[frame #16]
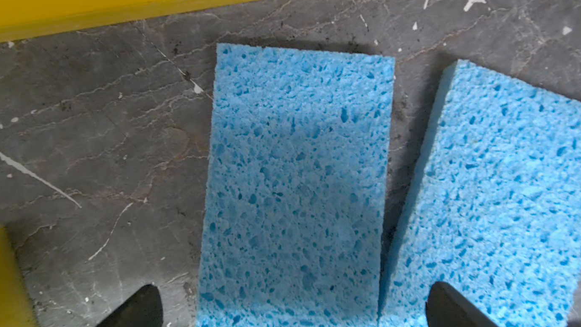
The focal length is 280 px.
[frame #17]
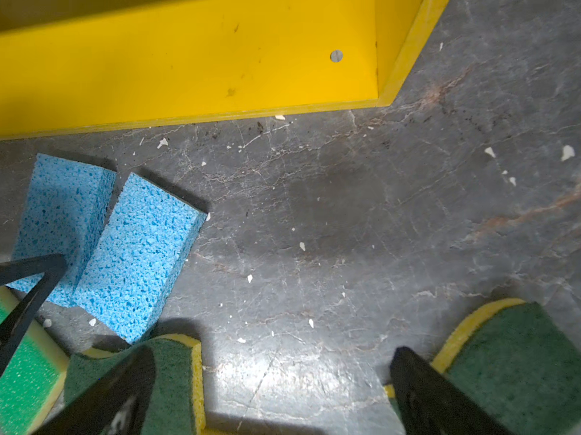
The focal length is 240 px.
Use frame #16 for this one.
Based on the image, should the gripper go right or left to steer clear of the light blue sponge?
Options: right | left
left

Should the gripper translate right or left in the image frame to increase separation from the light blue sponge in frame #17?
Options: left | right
right

